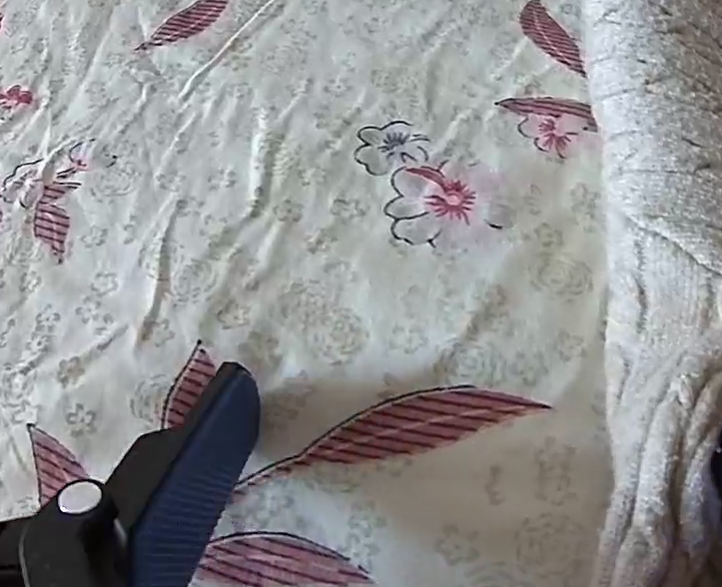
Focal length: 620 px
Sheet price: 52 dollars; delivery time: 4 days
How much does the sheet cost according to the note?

52 dollars

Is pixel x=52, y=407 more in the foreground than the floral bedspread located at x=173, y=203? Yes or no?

Yes.

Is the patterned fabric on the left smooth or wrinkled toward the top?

It is wrinkled, with several creases running through it.

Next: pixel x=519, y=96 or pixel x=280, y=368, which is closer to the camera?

Pixel x=280, y=368.

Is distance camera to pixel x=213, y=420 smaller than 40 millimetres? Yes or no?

No.

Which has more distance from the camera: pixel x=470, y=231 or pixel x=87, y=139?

Pixel x=87, y=139.

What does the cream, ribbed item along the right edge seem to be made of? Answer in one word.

Yarn

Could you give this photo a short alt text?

Gripper over floral fabric beside cream knitwear

